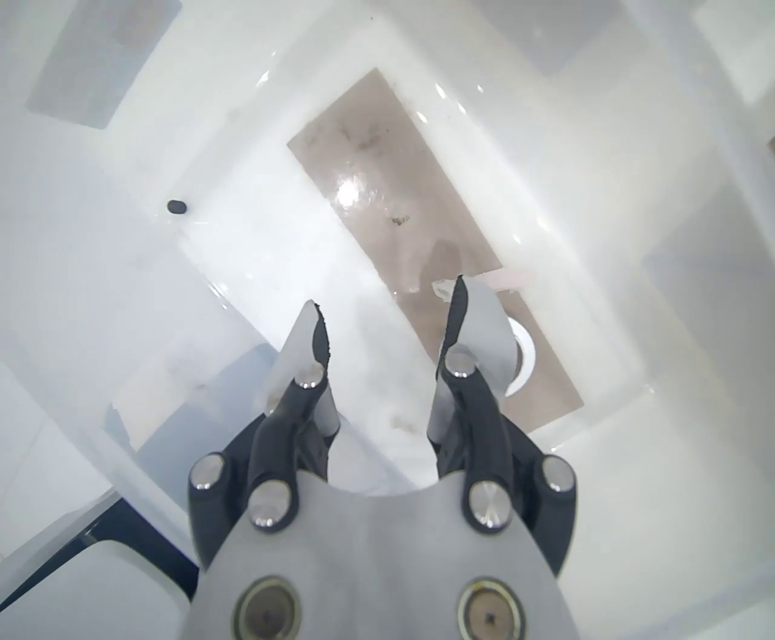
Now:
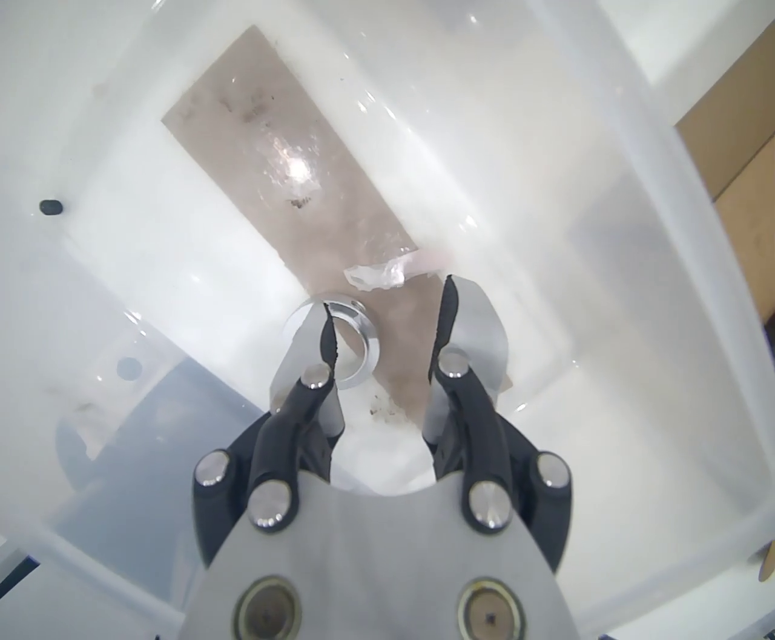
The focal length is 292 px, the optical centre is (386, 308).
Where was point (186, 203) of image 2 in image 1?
[298, 216]
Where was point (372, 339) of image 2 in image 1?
hidden
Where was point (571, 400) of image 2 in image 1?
[640, 427]
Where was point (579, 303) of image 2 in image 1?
[654, 330]
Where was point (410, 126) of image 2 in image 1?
[506, 159]
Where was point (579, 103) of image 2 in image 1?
[660, 145]
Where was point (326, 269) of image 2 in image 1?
[415, 282]
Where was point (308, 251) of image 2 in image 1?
[401, 265]
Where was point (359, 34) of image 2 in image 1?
[468, 80]
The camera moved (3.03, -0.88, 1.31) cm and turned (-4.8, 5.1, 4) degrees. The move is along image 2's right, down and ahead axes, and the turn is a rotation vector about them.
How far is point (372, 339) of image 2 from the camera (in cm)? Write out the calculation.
In image 1: hidden, so can't triangulate
Depth by eye ≈ 15.6 cm
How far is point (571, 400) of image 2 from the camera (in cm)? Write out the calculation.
In image 1: (640, 427)
Lens distortion: too large to triangulate
Depth by eye ≈ 17.2 cm
